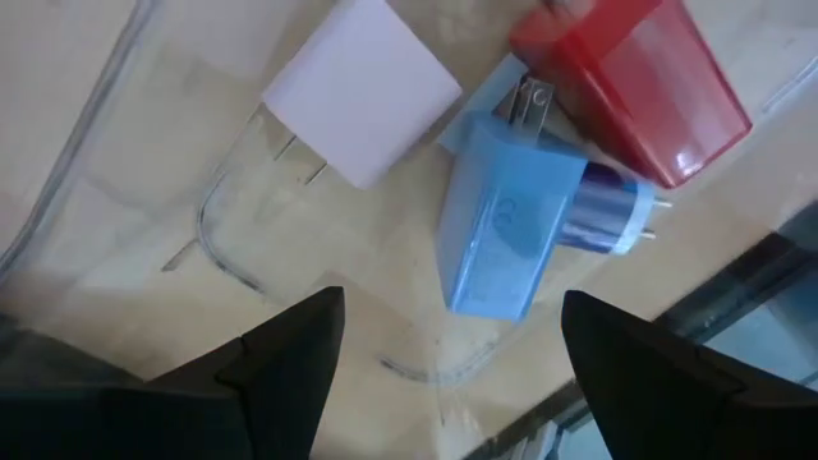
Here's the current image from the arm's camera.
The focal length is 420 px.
Prompt: Viewing this photo upside down, on which side of the white adapter at pixel [361, 90] does the blue adapter at pixel [499, 230] appear: left or right?
1: left
2: right
Response: 1

Prompt: Would choosing the blue adapter at pixel [499, 230] be an error if the request was for whichever of the blue adapter at pixel [499, 230] and the white adapter at pixel [361, 90] is further right in the image?
1: yes
2: no
Response: 2

